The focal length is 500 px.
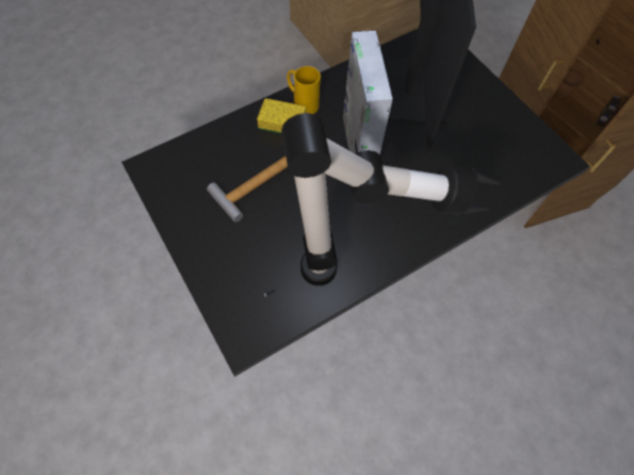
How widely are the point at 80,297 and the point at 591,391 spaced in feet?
6.320

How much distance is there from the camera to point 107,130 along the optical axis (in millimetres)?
2271

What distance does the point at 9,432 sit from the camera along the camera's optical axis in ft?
5.483

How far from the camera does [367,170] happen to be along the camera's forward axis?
31.38 inches

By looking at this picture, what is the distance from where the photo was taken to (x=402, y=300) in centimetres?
192.9

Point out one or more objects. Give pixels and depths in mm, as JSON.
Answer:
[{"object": "mug", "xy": [303, 92], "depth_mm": 1231}, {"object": "monitor", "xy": [436, 34], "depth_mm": 1121}, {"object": "hammer", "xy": [244, 190], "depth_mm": 1169}, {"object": "sponge", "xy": [276, 114], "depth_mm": 1252}]

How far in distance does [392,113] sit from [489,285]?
3.175ft

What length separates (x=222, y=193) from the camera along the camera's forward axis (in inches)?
45.73

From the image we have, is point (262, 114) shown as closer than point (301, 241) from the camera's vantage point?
No

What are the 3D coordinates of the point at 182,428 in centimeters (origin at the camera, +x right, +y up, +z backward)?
(-46.5, -66.2, -169.5)

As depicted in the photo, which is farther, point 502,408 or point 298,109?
point 502,408

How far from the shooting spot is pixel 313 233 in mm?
897

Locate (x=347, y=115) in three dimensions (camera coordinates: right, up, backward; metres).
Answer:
(0.075, 0.299, -1.222)

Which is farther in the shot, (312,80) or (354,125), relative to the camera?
(312,80)

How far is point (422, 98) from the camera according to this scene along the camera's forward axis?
132.7 cm

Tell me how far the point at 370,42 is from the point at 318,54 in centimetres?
155.7

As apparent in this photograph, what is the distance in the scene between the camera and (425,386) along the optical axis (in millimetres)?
1785

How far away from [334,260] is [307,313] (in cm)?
14.7
